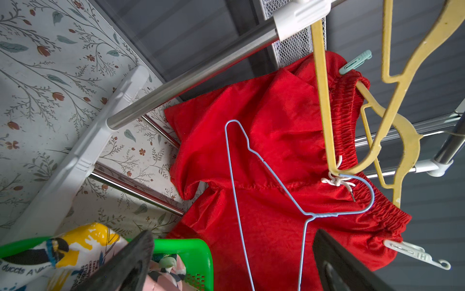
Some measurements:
Tell me how the hand must move, in its own frame, to be at the white yellow-blue print shorts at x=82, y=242. Report lengths in cm. Number only. Count right and up and forward as positive.
[-15, -6, +4]
How far is the white clothespin at x=415, y=254 from my fingertips (cm)? Number only.
38
In the left-right direction, how far is the mint clothespin at x=356, y=62 from the fingers (cm)? Number only. Positive means right.
+24
Up or down from the gripper's aim in the wrist cam: how far to the mint clothespin at x=356, y=62 (cm)? Number only. Positive means up.
+8
